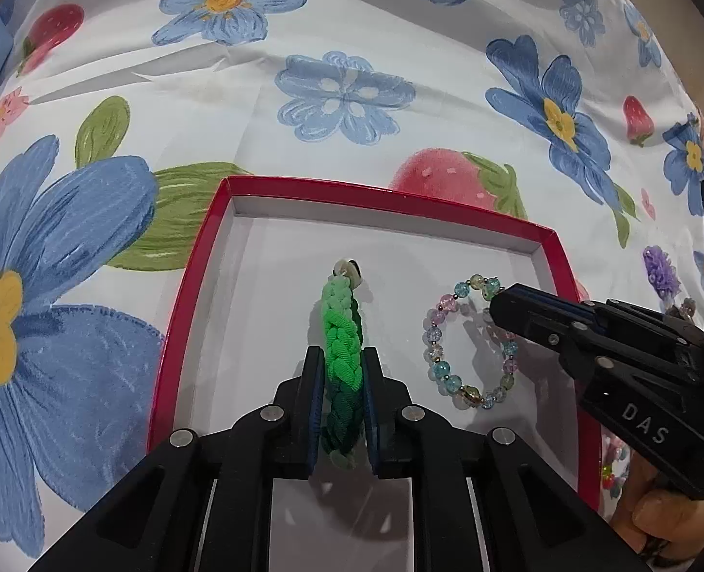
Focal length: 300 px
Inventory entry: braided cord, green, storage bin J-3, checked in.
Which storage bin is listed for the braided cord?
The braided cord is listed in storage bin J-3.
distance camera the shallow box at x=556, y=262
0.164 meters
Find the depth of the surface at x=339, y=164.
0.187 meters
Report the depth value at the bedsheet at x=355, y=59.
0.204 meters
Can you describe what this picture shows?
Black gripper jaws close around a green braided cord in a shallow red-rimmed box that also holds a beaded bracelet, all on a floral cloth, with another black device and part of a hand at the right.
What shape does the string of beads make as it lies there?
It forms an oval loop.
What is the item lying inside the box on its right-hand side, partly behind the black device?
A beaded bracelet
